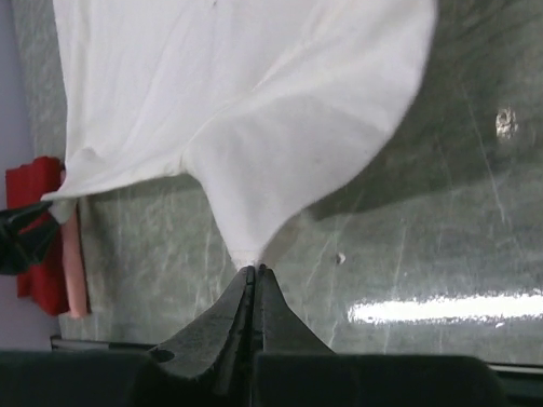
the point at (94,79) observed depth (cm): 58.6
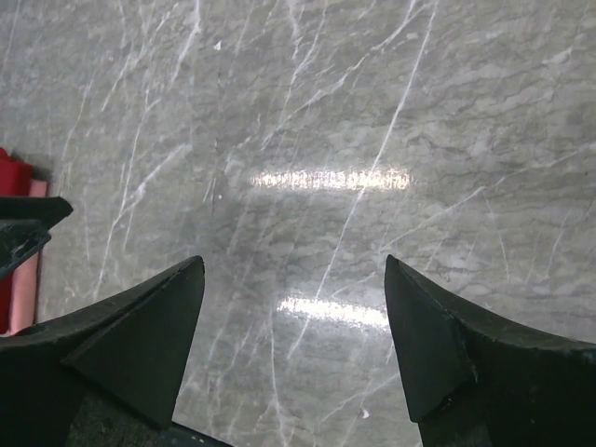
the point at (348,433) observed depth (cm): 31.4
